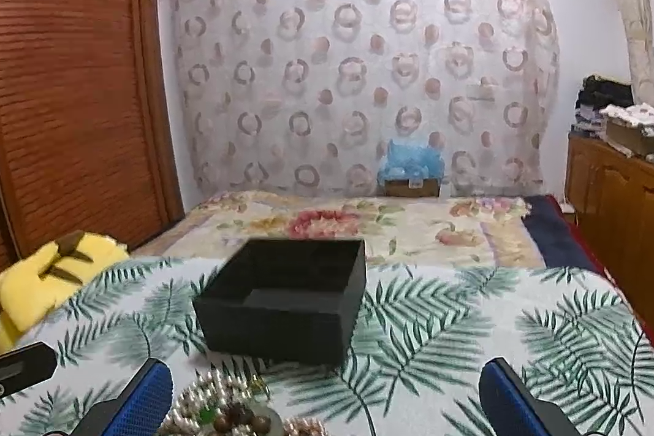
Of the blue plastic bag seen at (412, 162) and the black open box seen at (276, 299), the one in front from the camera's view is the black open box.
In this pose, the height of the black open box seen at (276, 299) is 5.6 centimetres.
